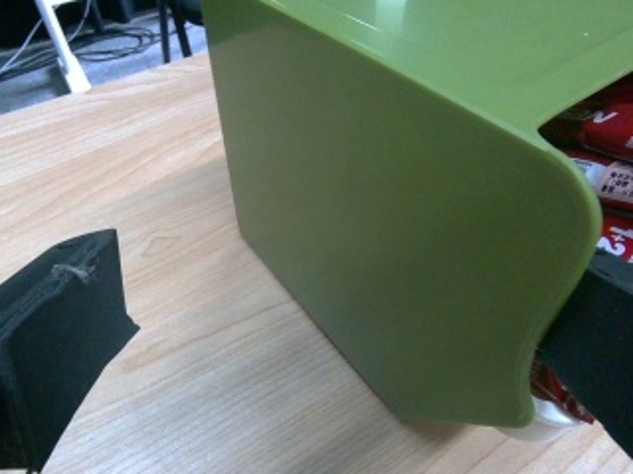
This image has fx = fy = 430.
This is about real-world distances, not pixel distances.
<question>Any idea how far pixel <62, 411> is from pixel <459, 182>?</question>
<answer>77 mm</answer>
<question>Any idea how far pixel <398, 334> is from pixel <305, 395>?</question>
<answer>59 mm</answer>
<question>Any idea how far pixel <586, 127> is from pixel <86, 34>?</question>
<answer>2050 mm</answer>
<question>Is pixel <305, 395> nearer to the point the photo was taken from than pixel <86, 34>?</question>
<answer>yes</answer>
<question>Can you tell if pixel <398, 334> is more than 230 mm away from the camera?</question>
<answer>no</answer>
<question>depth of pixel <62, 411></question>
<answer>64 mm</answer>
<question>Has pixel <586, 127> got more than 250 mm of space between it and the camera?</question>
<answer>no</answer>
